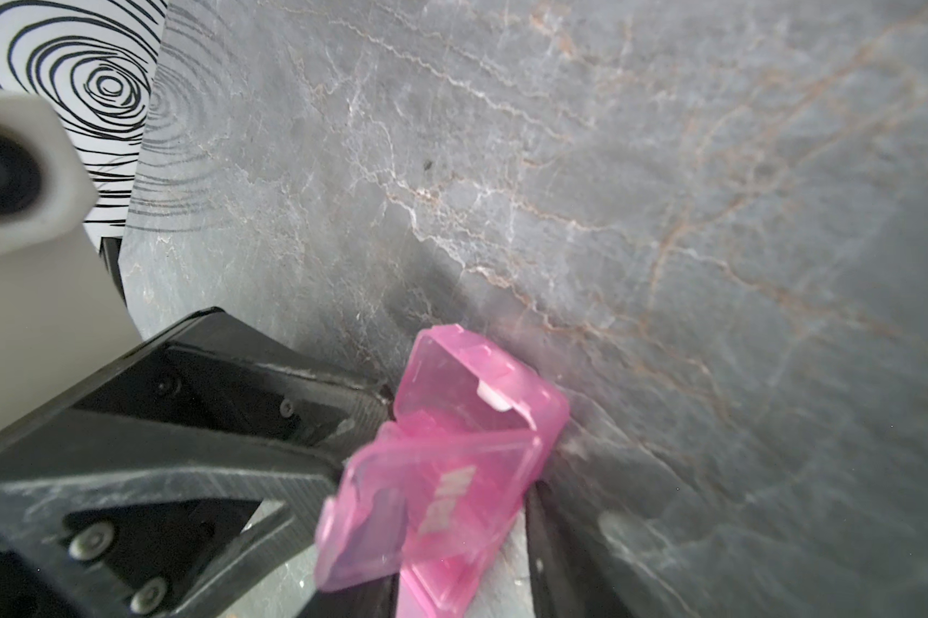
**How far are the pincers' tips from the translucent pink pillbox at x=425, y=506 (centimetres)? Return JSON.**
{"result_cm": 2.3}

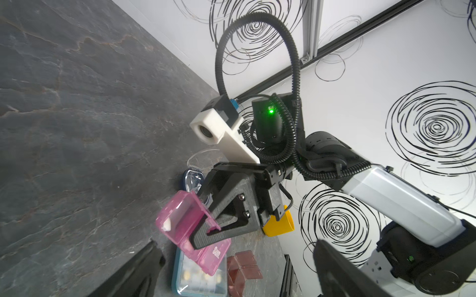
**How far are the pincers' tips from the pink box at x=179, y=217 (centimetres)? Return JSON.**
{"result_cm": 7.9}

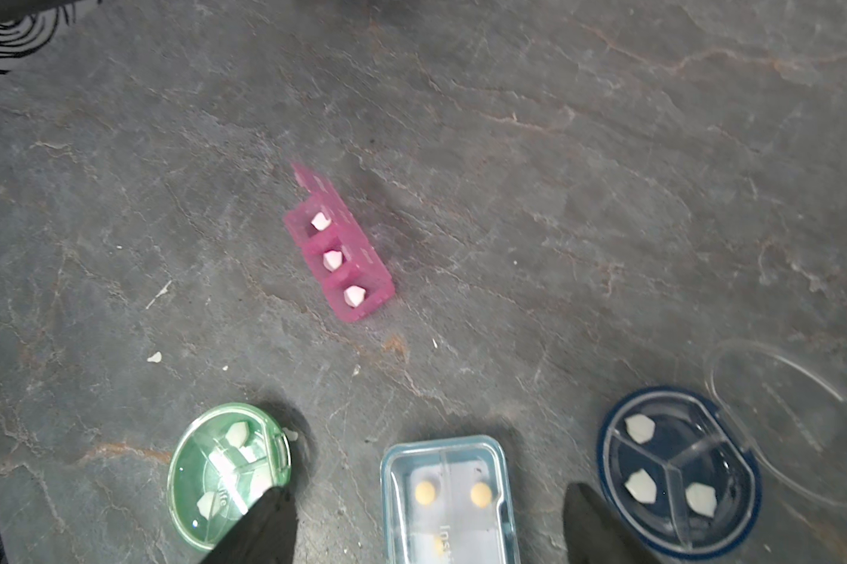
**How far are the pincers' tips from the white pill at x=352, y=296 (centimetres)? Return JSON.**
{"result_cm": 18.1}

